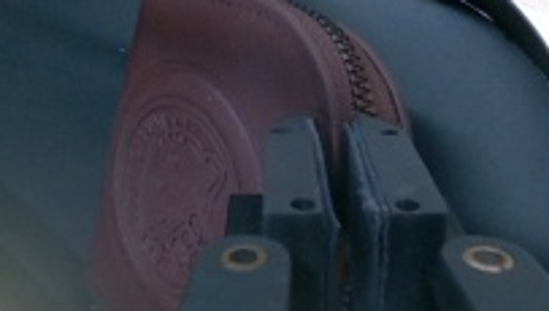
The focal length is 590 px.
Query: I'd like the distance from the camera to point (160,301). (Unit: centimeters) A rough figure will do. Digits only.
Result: 16
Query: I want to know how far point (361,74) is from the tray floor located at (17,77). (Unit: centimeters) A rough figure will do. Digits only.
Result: 18
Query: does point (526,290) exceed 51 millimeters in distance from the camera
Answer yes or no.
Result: yes
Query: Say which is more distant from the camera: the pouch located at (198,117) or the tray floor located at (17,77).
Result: tray floor
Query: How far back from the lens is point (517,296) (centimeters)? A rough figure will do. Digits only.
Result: 6
